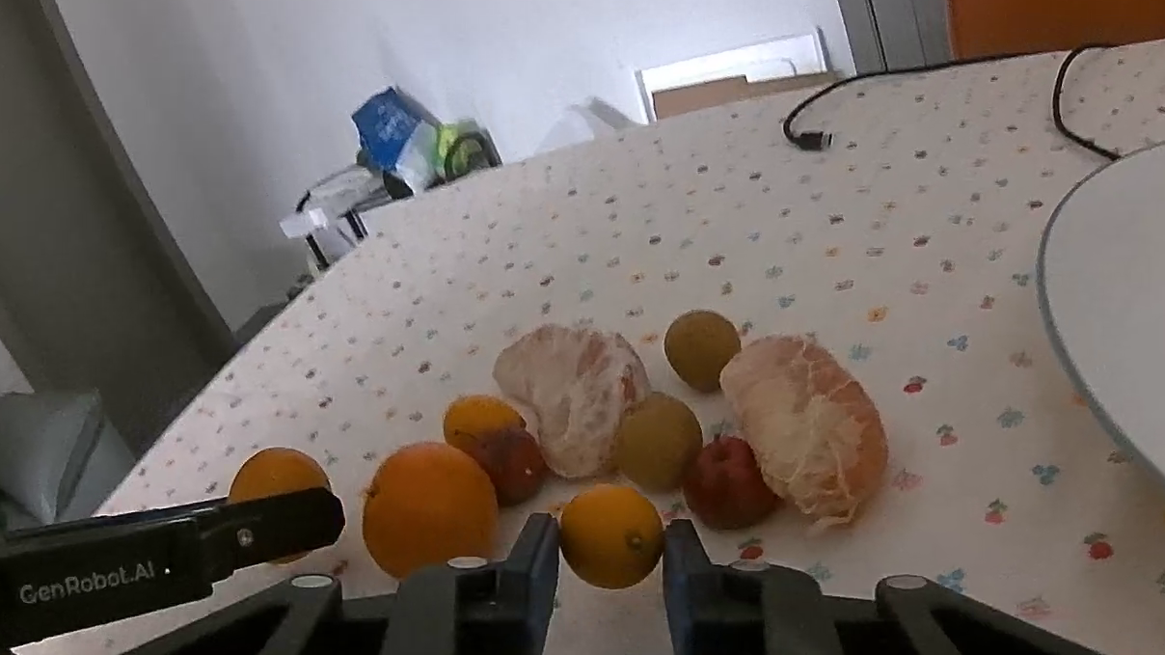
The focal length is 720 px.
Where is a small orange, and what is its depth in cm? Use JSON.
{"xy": [474, 417], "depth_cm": 24.2}
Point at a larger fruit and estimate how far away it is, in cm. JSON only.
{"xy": [430, 504], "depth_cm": 19.3}
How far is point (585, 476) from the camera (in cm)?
22.2
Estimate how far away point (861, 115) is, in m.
0.40
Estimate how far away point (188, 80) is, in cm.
204.3
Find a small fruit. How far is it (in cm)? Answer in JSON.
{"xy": [612, 531], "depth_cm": 12.7}
